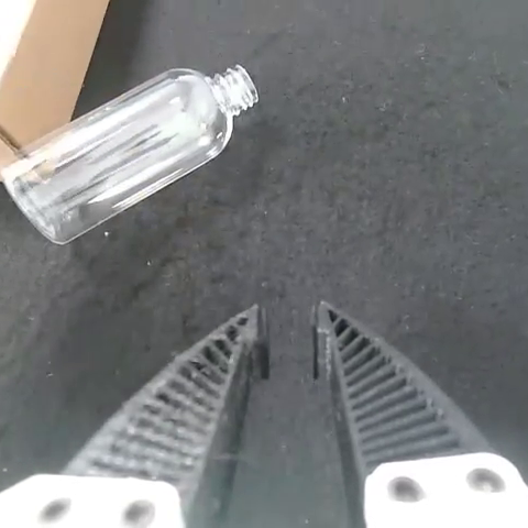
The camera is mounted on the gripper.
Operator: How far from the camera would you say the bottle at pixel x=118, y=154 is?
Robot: 20.8 centimetres
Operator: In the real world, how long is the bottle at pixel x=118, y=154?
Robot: 11.1 centimetres
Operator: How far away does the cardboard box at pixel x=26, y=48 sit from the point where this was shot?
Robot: 22.1 centimetres
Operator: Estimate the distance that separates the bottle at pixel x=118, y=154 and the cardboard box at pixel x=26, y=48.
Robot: 7.0 centimetres
